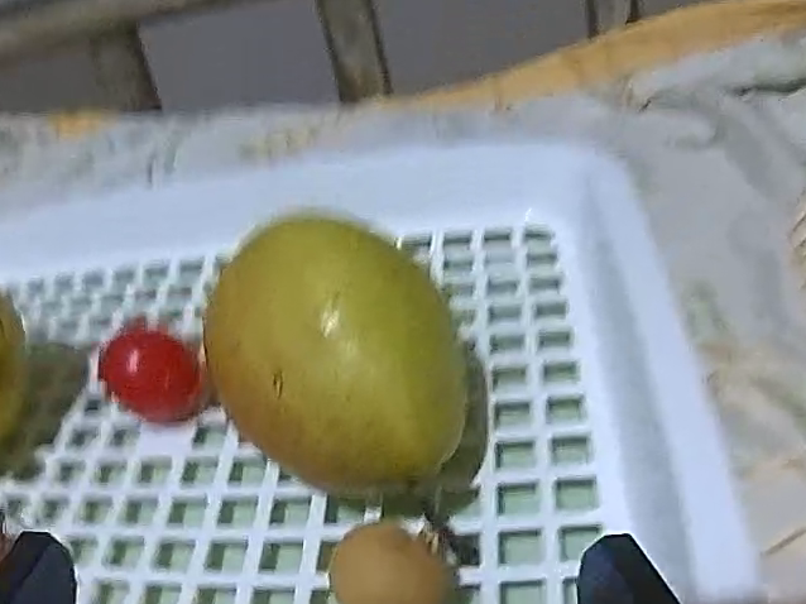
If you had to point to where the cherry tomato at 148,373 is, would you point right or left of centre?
Left.
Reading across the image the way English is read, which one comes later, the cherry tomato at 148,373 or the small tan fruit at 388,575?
The small tan fruit.
